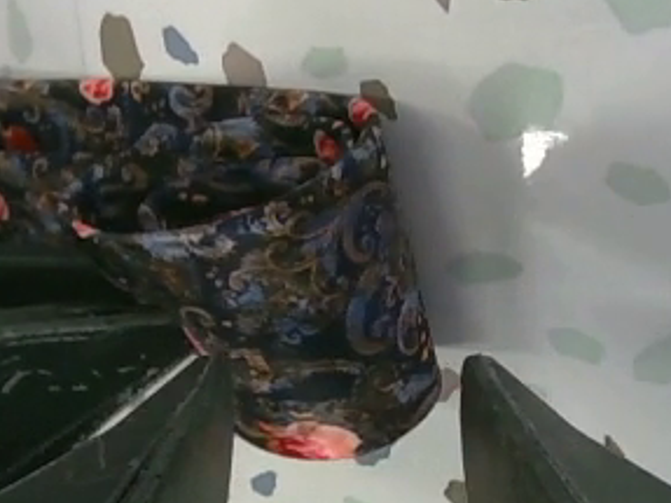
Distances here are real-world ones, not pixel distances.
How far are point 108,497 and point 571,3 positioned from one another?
0.12 metres

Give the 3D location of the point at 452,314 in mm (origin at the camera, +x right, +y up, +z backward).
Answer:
(25, -14, -196)

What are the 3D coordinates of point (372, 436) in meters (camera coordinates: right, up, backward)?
(0.008, -0.037, -0.183)

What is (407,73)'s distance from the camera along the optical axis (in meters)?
0.18

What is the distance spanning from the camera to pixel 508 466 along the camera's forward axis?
0.11 metres

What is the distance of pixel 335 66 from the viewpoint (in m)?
0.19

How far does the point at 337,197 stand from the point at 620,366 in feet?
0.21

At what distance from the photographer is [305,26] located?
194 mm

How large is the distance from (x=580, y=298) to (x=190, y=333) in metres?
0.08

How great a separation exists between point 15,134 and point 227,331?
4.63 inches

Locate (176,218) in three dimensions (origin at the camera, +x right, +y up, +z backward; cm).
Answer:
(-3.6, 0.7, -21.0)

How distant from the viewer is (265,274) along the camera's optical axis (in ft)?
0.53

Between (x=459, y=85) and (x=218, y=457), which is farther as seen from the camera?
(x=459, y=85)

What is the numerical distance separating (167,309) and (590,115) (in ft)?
0.29

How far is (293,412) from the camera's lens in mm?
178

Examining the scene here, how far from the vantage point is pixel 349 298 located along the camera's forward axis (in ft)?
0.56

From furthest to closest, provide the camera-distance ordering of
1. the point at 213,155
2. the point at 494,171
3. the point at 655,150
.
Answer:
the point at 213,155 > the point at 494,171 > the point at 655,150

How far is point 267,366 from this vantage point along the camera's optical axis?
0.17 meters

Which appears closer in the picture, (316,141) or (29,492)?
(29,492)

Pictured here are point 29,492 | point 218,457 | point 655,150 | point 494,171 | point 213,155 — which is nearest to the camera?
point 29,492

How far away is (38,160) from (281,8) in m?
0.09

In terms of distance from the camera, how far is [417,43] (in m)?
0.18

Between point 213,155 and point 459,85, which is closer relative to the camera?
point 459,85
